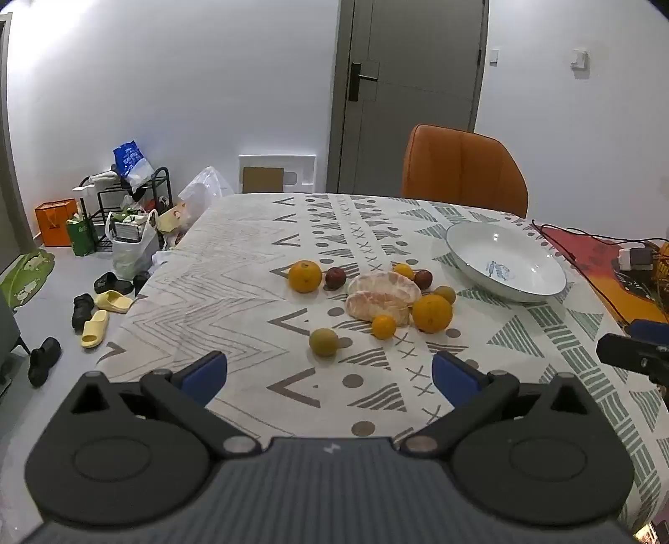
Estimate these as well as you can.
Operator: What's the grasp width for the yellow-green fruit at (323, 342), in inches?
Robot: Around 1.1 inches
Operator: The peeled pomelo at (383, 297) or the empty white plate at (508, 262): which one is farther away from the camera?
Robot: The empty white plate
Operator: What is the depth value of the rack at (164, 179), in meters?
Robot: Around 1.636 meters
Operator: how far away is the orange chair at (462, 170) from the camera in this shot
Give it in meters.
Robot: Around 0.884 meters
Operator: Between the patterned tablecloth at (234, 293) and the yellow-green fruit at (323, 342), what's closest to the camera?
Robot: The yellow-green fruit
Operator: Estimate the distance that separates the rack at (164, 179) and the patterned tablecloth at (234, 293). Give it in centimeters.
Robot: Around 169.3 centimeters
